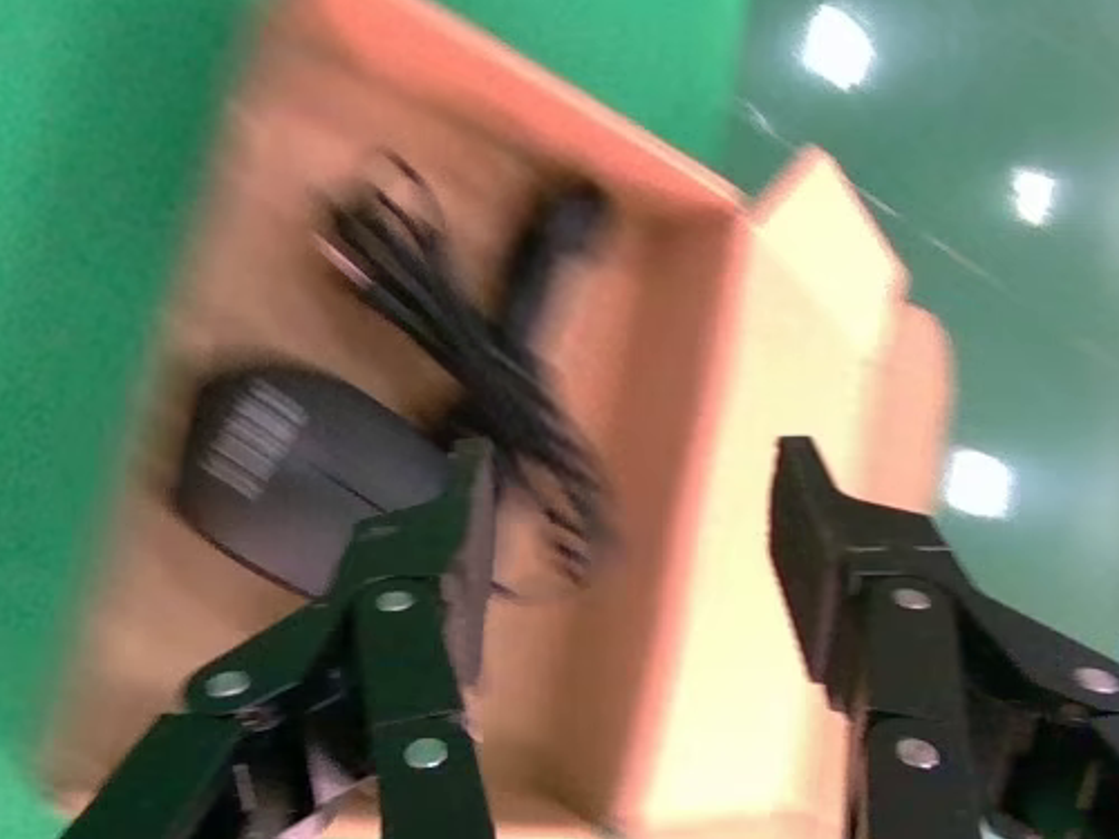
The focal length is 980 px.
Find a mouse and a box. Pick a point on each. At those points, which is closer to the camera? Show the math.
Mouse: pixel (305, 462), depth ≈ 29.4 cm
Box: pixel (647, 730), depth ≈ 35.2 cm
Comparison: 29.4 < 35.2
Closer: mouse
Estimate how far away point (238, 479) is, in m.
0.287
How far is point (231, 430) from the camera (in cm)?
28.7
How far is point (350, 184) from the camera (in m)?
0.326
